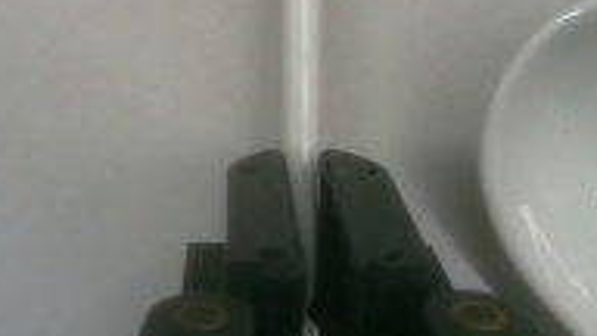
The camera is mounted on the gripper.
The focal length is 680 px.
Question: Please tell me the depth of pixel <10, 57> as seen from the camera.
Answer: approximately 11.9 cm

Question: how far away is pixel <384, 91> from the camera in this shot
Answer: approximately 12.2 cm

Question: Camera distance of pixel <107, 234>?
Answer: approximately 12.1 cm

Question: I'd like the distance from the camera to pixel <477, 188>.
Answer: approximately 12.3 cm

